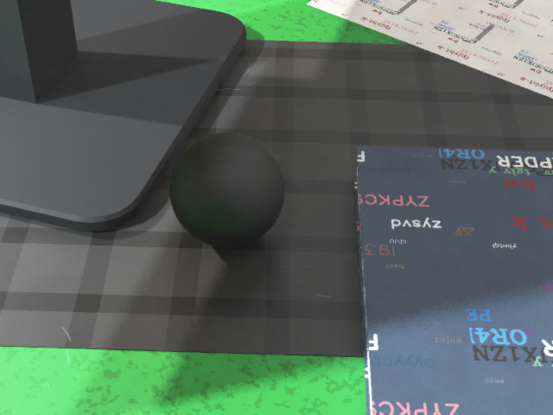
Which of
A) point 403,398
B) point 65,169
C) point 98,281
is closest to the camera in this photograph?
point 403,398

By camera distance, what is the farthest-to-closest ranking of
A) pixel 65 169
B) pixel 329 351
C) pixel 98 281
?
1. pixel 65 169
2. pixel 98 281
3. pixel 329 351

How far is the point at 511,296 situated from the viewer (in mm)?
414

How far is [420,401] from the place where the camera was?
0.370 m

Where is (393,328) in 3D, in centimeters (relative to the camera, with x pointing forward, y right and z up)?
(39.9, 5.1, -5.2)

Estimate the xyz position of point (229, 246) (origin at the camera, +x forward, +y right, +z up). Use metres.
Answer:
(0.447, -0.023, -0.019)

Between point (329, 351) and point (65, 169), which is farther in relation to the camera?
point (65, 169)

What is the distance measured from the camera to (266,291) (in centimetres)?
44.0

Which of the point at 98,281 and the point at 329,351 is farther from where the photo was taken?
the point at 98,281

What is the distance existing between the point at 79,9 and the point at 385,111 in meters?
0.222

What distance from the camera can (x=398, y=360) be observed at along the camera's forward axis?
1.263 feet

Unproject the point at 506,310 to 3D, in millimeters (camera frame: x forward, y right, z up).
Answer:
(408, 102, -46)

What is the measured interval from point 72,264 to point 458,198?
19.6 centimetres

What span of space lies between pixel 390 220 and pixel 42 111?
0.705 ft

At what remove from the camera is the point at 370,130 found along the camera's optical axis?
53.8cm

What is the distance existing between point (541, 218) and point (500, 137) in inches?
3.71

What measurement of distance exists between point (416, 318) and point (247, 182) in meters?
0.099

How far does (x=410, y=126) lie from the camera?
54.2 cm

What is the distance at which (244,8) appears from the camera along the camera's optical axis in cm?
64.3

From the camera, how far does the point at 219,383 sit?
39.9cm

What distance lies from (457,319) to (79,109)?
0.255m

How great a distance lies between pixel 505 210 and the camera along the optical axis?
45.8cm
